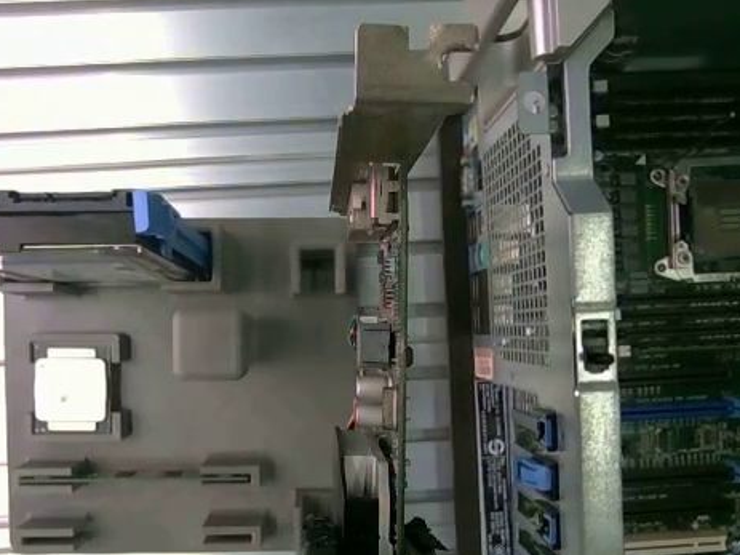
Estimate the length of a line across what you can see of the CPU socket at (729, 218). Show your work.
True size ≈ 7.4 cm
Endpoints: (728, 159), (732, 279)
Apparent size = √((732 - 728)² + (279 - 159)²) = 120 px
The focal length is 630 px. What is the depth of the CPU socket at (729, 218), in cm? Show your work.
Distance from the camera = focal length × true size / apparent size = 630 × 7.4 / 120 = 38.9 cm
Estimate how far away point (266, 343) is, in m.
0.398
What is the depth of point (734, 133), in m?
0.382
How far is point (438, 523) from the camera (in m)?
0.408
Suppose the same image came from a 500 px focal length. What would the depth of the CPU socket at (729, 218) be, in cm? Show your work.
Distance from the camera = focal length × true size / apparent size = 500 × 7.4 / 120 = 30.8 cm
